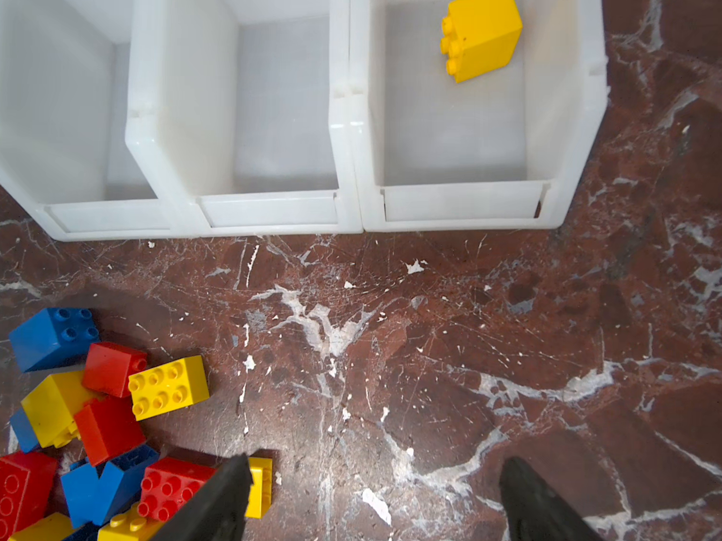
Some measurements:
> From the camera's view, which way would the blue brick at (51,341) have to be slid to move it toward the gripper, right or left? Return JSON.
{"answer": "right"}
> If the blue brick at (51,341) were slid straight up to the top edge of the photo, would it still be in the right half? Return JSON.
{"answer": "no"}
